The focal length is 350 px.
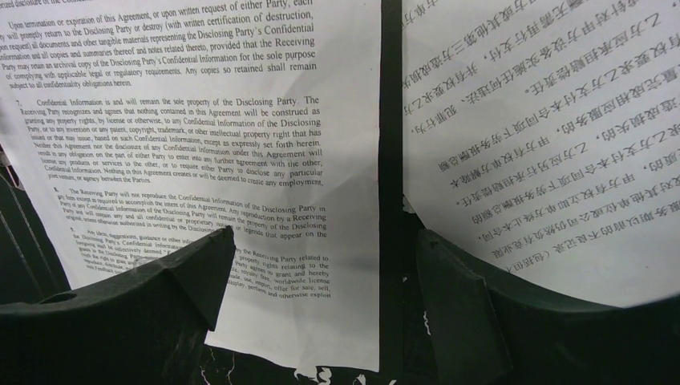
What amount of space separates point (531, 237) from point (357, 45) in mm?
101

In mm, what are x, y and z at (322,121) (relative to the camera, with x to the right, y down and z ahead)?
(-7, -30, 141)

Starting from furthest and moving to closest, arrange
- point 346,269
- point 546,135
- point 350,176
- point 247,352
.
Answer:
point 247,352 > point 346,269 > point 350,176 > point 546,135

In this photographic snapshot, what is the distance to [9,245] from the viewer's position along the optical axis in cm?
23.1

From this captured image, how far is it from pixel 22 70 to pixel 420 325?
0.230 metres

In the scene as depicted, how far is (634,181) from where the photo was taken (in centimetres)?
12.1

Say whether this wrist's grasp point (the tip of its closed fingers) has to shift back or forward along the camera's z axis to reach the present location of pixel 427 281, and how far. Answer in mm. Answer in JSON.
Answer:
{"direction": "back", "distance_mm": 20}

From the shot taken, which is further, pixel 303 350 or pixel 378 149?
pixel 303 350

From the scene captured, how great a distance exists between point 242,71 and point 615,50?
0.130 meters

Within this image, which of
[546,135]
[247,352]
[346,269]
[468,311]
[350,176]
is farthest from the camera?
[247,352]

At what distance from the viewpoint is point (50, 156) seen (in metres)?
0.185

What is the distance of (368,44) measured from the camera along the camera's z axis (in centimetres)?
12.5

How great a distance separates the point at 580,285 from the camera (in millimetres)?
141

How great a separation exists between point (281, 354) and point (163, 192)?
114 millimetres

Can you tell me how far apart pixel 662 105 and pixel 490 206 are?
2.41 inches

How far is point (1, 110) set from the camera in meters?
0.181

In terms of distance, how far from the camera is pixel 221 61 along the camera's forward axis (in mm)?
140

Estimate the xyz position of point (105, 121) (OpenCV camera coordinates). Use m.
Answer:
(-0.115, -0.036, 0.168)

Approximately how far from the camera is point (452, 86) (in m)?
0.123

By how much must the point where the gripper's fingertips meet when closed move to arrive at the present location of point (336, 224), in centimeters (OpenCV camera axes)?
(0.6, -0.5, 0.9)

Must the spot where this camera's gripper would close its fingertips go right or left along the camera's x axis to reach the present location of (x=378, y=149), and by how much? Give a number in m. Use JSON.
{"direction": "right", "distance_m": 0.023}

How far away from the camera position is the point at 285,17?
0.128 metres

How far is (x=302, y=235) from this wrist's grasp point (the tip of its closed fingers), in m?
0.019

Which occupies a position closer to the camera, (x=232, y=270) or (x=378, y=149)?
(x=378, y=149)

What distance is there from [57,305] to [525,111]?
14.1cm

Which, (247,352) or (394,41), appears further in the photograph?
(247,352)

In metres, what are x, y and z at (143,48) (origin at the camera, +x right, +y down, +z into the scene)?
(-0.084, -0.063, 0.147)
